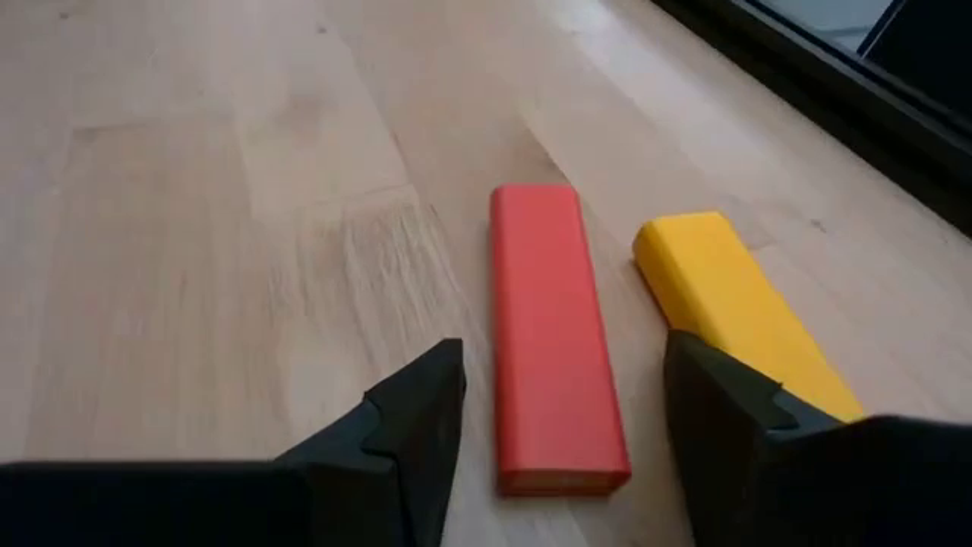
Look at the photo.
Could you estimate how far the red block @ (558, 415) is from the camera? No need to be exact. 3 inches.
